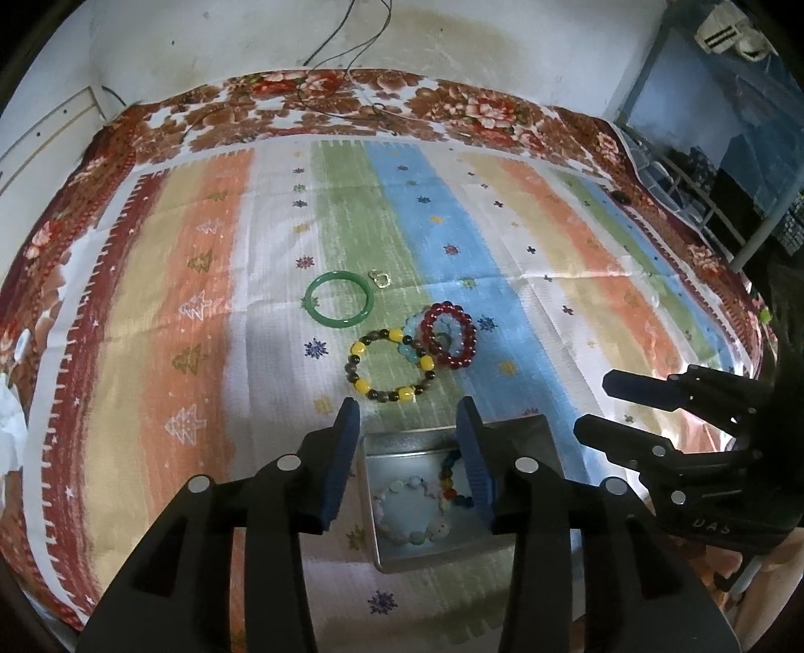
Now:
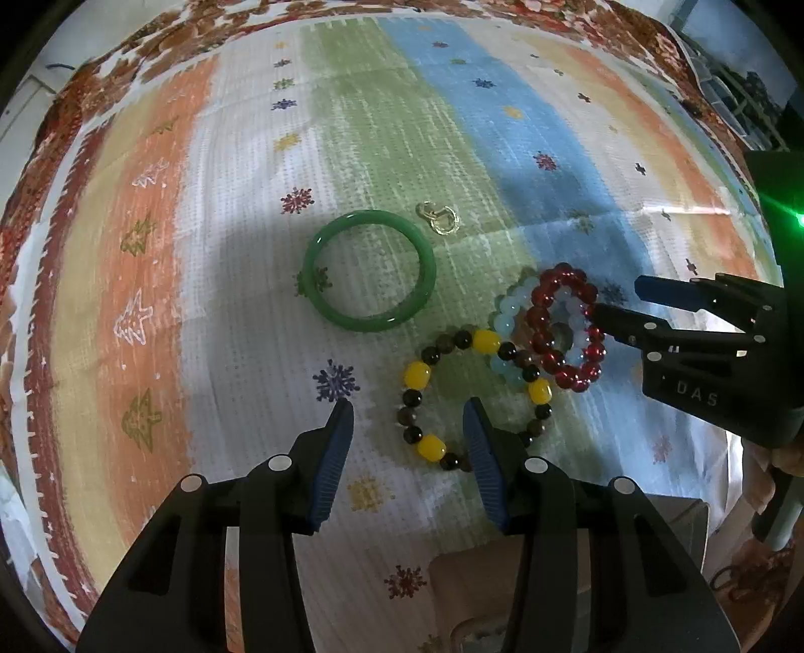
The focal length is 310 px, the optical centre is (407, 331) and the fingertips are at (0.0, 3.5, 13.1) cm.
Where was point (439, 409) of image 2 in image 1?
[368, 367]
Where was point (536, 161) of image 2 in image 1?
[445, 249]
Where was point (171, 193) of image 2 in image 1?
[227, 243]
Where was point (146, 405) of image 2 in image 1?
[196, 351]
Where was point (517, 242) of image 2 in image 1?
[423, 292]
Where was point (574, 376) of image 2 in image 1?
[448, 358]
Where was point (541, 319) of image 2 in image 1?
[428, 326]
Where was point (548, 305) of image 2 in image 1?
[433, 320]
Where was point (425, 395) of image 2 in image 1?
[362, 359]
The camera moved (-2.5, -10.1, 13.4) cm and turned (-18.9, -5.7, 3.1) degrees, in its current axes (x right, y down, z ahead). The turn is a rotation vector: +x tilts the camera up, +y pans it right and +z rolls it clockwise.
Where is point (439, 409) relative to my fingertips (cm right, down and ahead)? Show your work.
In image 1: (368, 367)
Lens distortion: small
With the camera's turn undone = (368, 367) rotated by (18.9, 5.7, -3.1) degrees = (398, 265)
Shift in y = 265 − 409 = -144 px
Pixels from centre = 265 − 331 = -66 px
Depth = (focal length × move down − pixels from centre × move ahead) ÷ shift = (310 × (-10.1) − (-66) × 13.4) ÷ (-144) = (-3131 − (-884.4)) ÷ (-144) = -2246.6 ÷ (-144) = 15.6 cm
Right of the camera = (x − centre x) × depth ÷ focal length = (439 − 407) × 15.6 ÷ 310 = 1.6 cm
Down from the camera = (y − centre y) × depth ÷ focal length = (409 − 331) × 15.6 ÷ 310 = 3.9 cm
Offset = (right, down, depth) − fingertips = (1.6, 3.9, 15.6) − (0.0, 3.5, 13.1) = (1.6, 0.4, 2.5) cm
If I closed now, would that point be between the fingertips? no
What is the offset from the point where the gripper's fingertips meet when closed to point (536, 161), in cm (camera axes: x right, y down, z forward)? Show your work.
In image 1: (445, 249)
Lens distortion: too large to triangulate
Depth by eye ≈ 20.2 cm
Right of the camera ≈ 10.2 cm
Down from the camera ≈ -13.4 cm
Offset = (right, down, depth) − fingertips = (10.2, -13.4, 20.2) − (0.0, 3.5, 13.1) = (10.2, -16.9, 7.1) cm
If I closed now, would that point be between the fingertips? no
